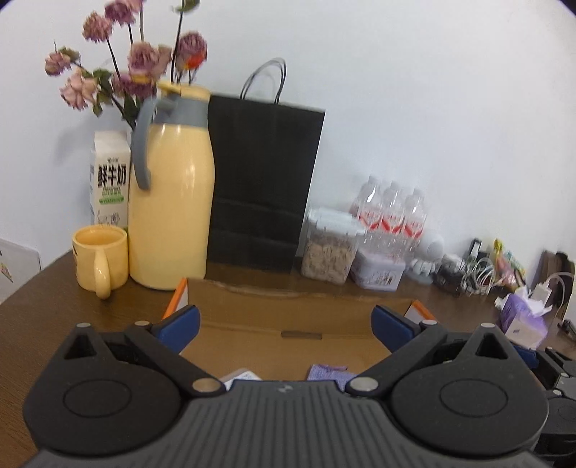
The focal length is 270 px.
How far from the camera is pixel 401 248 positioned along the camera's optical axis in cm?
61.8

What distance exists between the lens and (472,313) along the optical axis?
513 millimetres

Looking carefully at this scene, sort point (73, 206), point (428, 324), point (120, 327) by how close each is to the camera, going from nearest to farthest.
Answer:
point (428, 324)
point (120, 327)
point (73, 206)

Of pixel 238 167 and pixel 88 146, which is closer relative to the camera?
pixel 238 167

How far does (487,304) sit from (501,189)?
37.6 cm

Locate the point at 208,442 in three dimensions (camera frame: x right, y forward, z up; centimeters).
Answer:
(-1.5, 3.9, -3.9)

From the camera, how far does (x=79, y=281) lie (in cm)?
32.9

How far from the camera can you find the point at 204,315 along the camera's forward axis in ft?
1.098

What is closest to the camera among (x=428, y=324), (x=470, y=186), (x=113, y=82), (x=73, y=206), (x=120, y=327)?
(x=428, y=324)

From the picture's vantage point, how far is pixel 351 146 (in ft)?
1.935

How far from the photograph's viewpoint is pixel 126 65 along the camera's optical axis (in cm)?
47.3

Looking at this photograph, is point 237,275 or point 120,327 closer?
point 120,327

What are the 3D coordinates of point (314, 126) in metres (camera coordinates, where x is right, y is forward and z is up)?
(0.051, 0.460, 0.208)

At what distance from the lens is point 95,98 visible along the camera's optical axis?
1.150 ft

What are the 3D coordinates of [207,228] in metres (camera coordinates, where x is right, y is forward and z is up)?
(-0.130, 0.430, 0.019)

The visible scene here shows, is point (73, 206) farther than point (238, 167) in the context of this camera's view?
Yes

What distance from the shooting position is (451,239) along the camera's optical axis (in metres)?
0.687

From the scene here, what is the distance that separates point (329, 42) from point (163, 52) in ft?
1.250

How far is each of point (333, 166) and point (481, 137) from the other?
479 mm

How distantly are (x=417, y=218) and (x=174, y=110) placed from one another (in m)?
0.581

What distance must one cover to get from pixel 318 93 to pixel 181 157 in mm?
367

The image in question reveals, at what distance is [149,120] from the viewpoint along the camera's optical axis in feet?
0.920

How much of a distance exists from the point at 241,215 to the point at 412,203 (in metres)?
0.417
